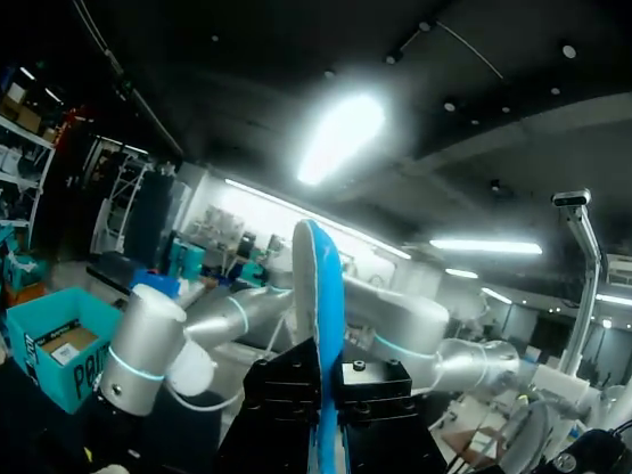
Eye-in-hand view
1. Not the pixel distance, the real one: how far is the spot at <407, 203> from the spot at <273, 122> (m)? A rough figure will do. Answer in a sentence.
From the spot at <407, 203> to the spot at <273, 122> it is 3.2 m.
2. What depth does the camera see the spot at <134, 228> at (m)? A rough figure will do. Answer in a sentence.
The camera sees the spot at <134, 228> at a depth of 1.5 m.
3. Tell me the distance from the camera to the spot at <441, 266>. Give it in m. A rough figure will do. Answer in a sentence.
As far as I can tell, the spot at <441, 266> is 6.7 m from the camera.
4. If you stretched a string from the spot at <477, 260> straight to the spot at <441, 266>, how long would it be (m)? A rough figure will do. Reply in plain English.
Straight-line distance, the spot at <477, 260> to the spot at <441, 266>: 1.3 m.
